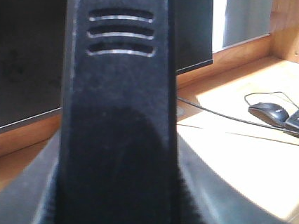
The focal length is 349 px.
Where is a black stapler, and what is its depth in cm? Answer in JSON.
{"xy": [118, 88], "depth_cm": 9.9}
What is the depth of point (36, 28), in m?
0.582
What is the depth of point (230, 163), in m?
0.708
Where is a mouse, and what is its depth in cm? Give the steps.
Pixel: (267, 111)
Edges: (254, 104), (285, 120)
Size in the image = √((285 - 254)² + (120 - 104)²) = 35 px
True size ≈ 8.2 cm
Depth = focal length · true size / size in the image = 349 · 8.2 / 35 = 81.8 cm
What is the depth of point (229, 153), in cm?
74.3
